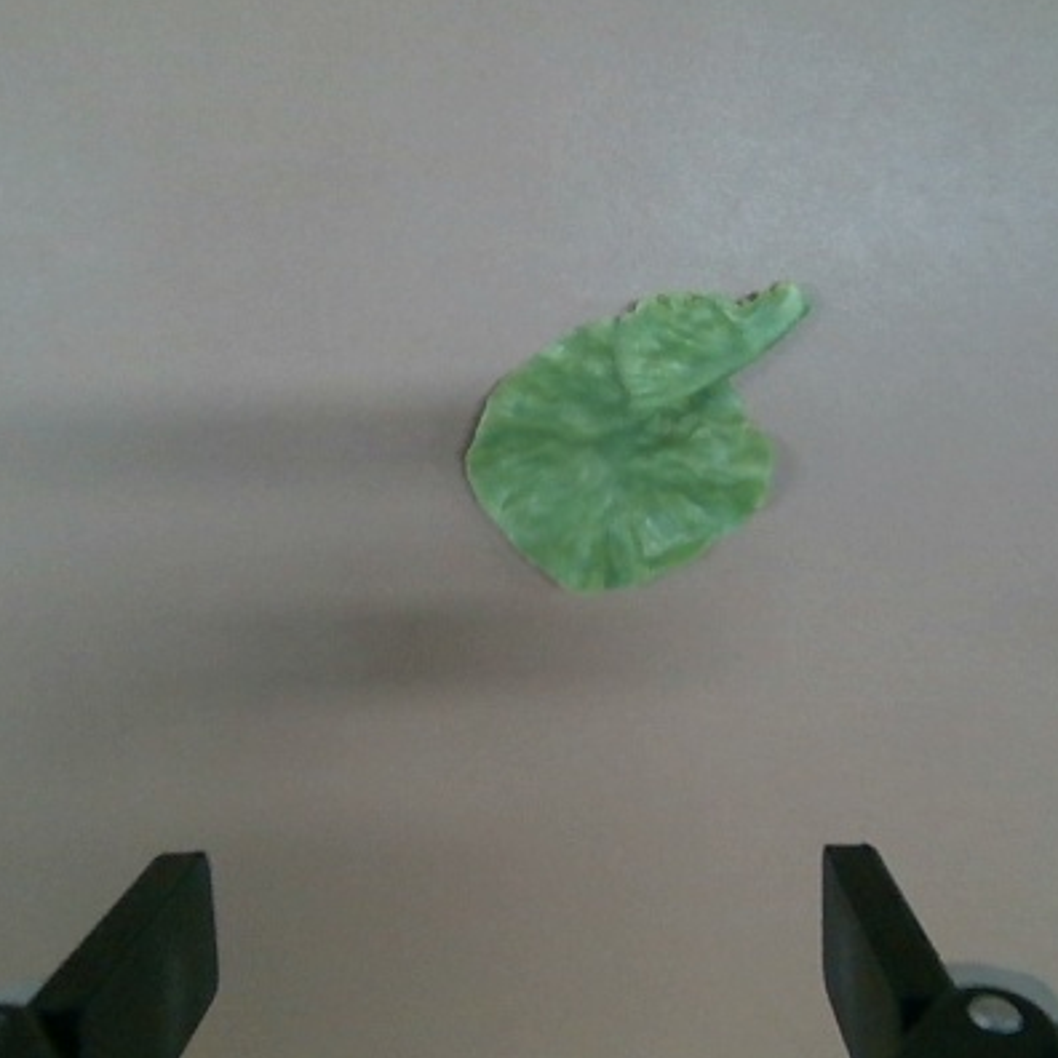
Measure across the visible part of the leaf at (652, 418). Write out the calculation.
Physical size: about 9.8 cm
Opposite edges: (604, 322), (713, 540)
Size in pixels = sqrt((713 - 604)^2 + (540 - 322)^2) = 244 px
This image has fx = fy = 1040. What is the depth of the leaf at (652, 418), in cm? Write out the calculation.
Distance from the camera = focal length * physical size / size in pixels = 1040 * 9.8 / 244 = 41.8 cm
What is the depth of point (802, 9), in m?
0.383
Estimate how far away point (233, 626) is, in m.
0.437
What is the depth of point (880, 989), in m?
0.117
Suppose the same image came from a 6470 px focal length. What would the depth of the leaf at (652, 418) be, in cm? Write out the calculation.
Distance from the camera = focal length * physical size / size in pixels = 6470 * 9.8 / 244 = 259.9 cm
